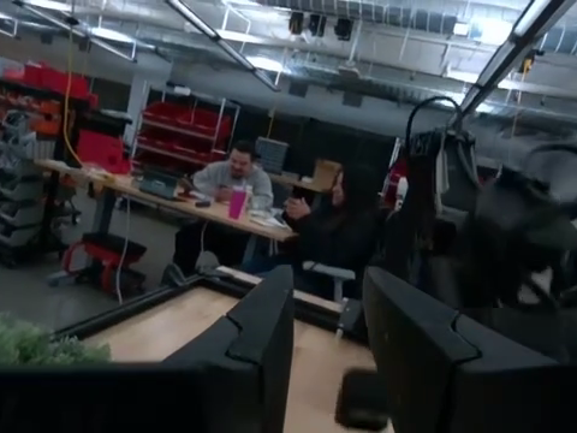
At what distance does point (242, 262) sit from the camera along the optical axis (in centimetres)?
274.0

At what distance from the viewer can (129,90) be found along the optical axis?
4997 mm

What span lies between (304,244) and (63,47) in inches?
174.84

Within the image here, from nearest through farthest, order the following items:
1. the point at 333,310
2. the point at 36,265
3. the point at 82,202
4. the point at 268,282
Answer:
the point at 268,282 < the point at 333,310 < the point at 36,265 < the point at 82,202

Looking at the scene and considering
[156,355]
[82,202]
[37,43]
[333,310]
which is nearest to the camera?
[156,355]

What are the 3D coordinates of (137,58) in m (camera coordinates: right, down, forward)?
(-1.930, -2.024, 4.996)

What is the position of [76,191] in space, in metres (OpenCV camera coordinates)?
(-2.051, -0.238, 3.772)

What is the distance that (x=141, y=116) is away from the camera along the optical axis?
4.677m

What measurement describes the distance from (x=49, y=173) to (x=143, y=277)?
3.928ft

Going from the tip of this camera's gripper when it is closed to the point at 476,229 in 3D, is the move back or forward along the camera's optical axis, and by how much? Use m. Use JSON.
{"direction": "forward", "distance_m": 0.161}

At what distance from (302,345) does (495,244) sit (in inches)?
19.62

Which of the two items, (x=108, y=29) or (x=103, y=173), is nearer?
(x=103, y=173)

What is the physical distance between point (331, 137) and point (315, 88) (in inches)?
26.91

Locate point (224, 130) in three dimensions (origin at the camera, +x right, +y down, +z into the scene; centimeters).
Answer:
(-80.7, -108.1, 492.0)

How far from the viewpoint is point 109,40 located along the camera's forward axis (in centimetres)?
501.1

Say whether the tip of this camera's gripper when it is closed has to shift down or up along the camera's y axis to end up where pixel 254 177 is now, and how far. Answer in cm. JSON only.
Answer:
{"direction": "up", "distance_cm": 31.3}

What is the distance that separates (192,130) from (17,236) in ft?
7.156

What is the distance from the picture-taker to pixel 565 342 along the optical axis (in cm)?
20.9

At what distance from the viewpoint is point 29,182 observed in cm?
311.2

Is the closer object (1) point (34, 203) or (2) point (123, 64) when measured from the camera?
(1) point (34, 203)

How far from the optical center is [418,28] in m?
3.624

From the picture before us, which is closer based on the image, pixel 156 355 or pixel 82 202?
pixel 156 355

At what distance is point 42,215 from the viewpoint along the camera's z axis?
3.225 m

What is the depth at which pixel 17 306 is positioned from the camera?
2.311m

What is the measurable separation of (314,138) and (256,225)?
9.118 feet

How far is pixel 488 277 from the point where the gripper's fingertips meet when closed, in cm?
20.3

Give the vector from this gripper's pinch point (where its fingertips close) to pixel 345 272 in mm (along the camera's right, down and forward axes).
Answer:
(267, 252, 1781)
